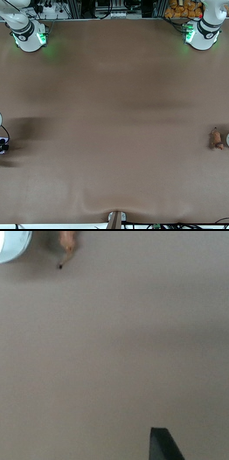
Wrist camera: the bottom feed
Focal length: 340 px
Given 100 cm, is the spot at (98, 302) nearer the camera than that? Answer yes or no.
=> yes
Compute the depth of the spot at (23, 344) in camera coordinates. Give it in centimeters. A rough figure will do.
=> 64
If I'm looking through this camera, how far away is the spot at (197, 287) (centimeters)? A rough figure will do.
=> 63
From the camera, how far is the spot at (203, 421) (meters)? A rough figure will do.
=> 0.72
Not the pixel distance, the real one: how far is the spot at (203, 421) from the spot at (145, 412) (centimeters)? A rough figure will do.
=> 12
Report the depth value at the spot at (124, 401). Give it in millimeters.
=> 688
